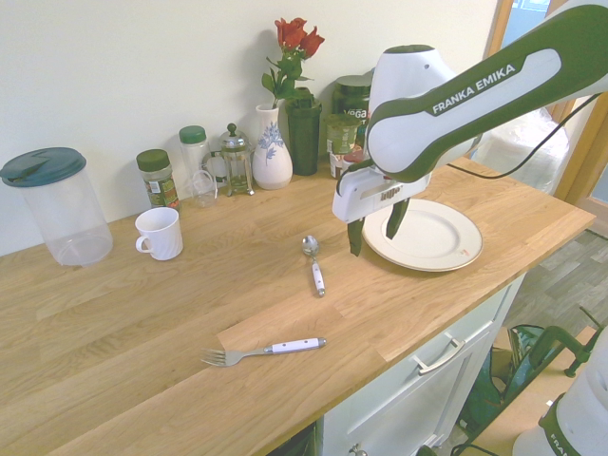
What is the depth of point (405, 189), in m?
0.644
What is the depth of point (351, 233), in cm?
66.4
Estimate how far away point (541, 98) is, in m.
0.320
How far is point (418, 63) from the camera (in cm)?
47.7
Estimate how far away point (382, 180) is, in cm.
59.6
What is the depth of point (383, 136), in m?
0.428
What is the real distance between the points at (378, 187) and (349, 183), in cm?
6.4
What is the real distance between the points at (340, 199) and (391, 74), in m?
0.190
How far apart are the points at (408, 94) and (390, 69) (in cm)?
4.0
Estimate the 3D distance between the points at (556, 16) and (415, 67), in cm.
18.8
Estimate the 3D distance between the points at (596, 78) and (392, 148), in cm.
18.4
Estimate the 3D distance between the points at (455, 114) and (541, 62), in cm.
8.0
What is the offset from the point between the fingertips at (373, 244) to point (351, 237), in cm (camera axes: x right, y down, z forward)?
-4.7, -1.4, -4.2
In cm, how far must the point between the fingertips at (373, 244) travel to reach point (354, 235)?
7.5
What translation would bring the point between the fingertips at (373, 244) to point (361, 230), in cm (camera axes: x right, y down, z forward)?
-3.4, -2.8, -6.6
